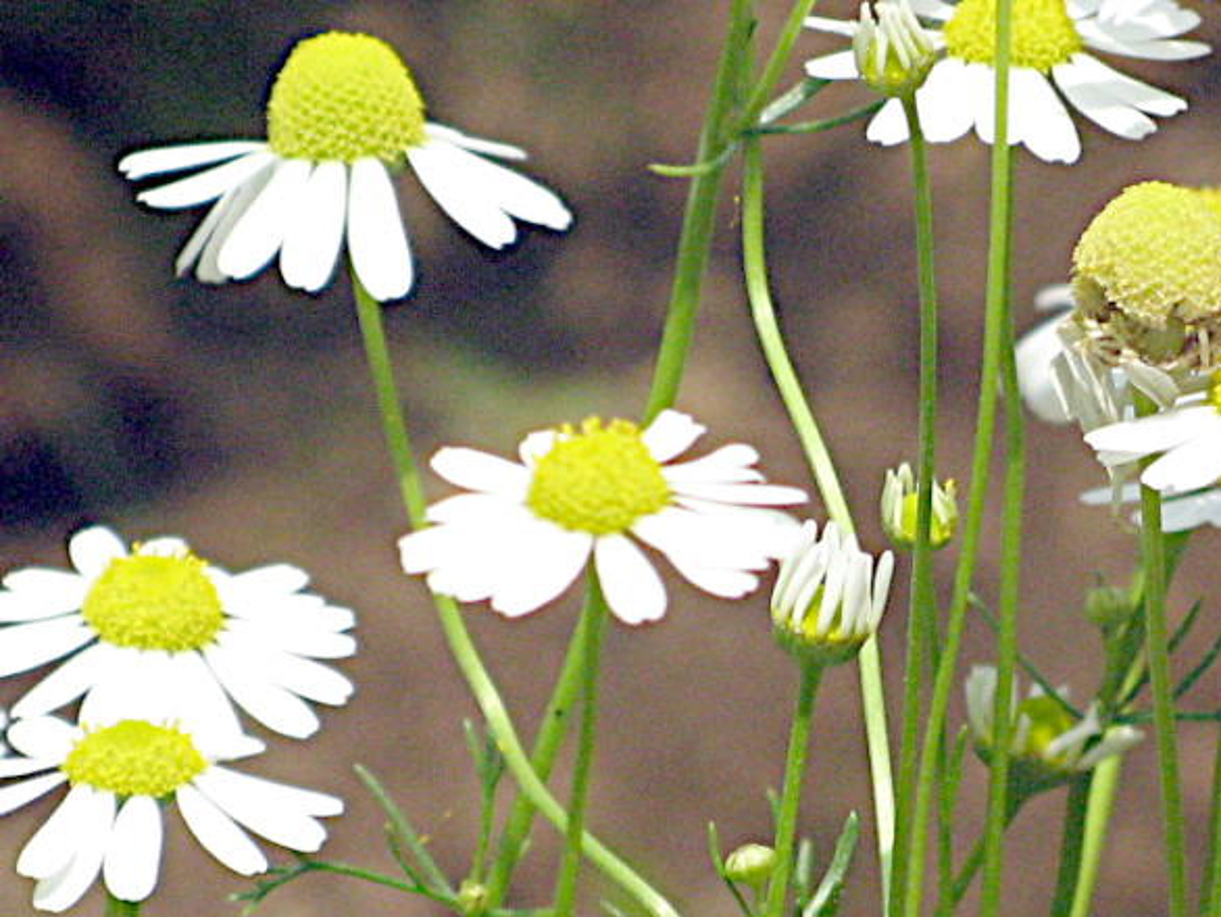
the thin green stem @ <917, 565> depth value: 14.4 cm
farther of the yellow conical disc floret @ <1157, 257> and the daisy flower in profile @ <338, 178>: the daisy flower in profile
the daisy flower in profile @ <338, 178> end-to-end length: 2.2 cm
